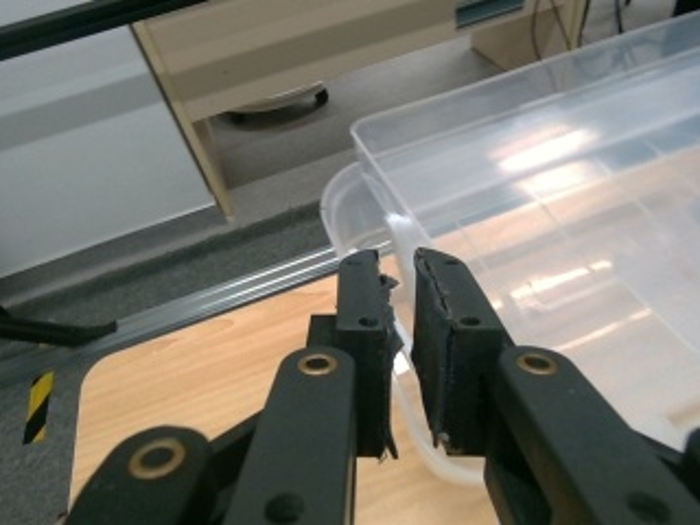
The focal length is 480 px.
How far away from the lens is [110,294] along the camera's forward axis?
1327 mm

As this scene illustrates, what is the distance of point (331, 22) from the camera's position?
1.211 meters

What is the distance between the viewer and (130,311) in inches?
49.90

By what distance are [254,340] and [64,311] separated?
1.167 metres

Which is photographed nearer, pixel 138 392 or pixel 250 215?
pixel 138 392

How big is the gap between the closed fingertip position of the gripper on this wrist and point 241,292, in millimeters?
1179

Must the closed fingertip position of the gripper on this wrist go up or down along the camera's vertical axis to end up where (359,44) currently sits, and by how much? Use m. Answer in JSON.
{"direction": "up", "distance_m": 0.592}

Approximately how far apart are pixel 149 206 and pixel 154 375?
1.079 metres

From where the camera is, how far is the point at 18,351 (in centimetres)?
122.7

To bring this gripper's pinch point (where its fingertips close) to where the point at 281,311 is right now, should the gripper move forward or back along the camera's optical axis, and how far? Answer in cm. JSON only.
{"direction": "forward", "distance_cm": 28.9}

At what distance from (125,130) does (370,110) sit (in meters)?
0.889

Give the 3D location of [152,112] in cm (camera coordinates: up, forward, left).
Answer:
(37.4, 117.7, 49.4)

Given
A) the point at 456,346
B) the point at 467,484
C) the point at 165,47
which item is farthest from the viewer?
the point at 165,47

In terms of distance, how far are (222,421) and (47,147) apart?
43.46 inches

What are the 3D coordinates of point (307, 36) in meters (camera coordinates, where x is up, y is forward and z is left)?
(0.581, 1.212, 0.110)

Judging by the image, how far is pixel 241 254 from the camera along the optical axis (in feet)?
4.416

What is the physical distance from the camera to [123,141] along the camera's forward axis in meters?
1.198

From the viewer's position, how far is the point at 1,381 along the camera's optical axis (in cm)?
117.0

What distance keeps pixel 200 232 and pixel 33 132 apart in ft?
1.609

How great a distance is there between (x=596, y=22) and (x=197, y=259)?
5.478 feet

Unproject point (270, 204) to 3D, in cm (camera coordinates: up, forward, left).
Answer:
(18.1, 148.1, 25.0)

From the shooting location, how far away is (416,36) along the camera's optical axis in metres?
1.311

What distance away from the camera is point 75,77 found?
1069 mm

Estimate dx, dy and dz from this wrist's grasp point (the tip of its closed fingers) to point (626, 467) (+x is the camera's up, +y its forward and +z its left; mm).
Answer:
(-15, -63, -21)

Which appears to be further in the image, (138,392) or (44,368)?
(44,368)

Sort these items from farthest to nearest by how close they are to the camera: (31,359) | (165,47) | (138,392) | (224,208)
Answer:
(224,208) > (31,359) > (165,47) > (138,392)
